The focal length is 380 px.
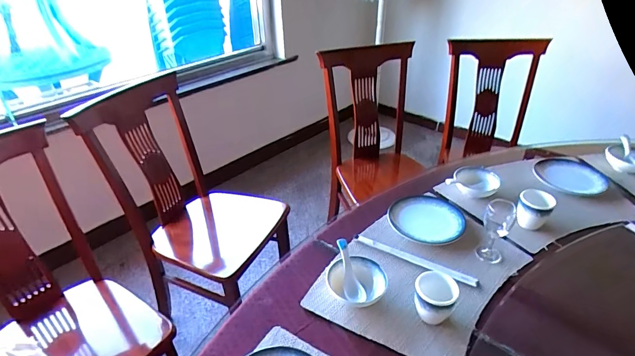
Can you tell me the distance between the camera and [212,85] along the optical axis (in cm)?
229.9

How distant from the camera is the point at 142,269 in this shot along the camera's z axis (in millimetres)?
1884

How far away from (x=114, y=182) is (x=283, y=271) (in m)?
0.74

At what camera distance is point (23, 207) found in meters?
1.18

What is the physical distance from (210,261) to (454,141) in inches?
60.24

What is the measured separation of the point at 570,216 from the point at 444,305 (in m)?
0.59

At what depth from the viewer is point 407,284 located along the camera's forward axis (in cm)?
77.8

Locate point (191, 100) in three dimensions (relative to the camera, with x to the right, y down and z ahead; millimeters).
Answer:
(-786, -483, 2362)

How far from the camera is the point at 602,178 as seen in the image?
1050 mm

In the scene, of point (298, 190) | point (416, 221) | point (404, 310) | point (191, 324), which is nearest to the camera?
point (404, 310)

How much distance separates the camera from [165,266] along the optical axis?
4.695ft

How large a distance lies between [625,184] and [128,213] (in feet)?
5.25

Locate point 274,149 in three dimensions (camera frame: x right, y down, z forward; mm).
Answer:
(-318, -213, 2830)

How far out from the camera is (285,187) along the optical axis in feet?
8.25

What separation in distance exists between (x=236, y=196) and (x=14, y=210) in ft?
2.41

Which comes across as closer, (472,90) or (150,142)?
(150,142)

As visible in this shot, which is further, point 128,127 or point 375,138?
point 375,138

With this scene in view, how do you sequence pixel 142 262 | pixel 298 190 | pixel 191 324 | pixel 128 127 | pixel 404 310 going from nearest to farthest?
pixel 404 310 → pixel 128 127 → pixel 191 324 → pixel 142 262 → pixel 298 190

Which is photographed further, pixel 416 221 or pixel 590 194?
pixel 590 194

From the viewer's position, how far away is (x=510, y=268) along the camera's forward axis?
801mm

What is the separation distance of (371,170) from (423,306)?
1366 millimetres

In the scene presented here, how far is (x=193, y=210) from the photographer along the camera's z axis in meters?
1.62

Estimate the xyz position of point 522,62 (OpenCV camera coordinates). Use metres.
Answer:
(1.020, -0.577, 1.891)
